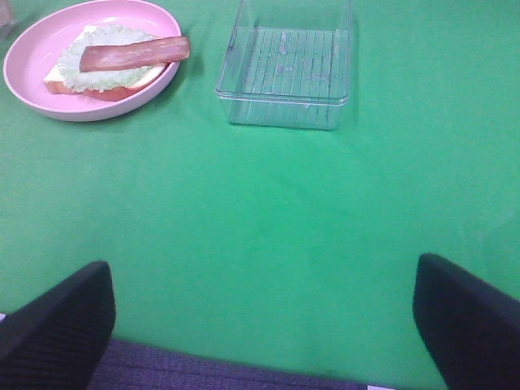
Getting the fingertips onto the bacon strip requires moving 97 millimetres to the left, 46 millimetres up and 365 millimetres forward.
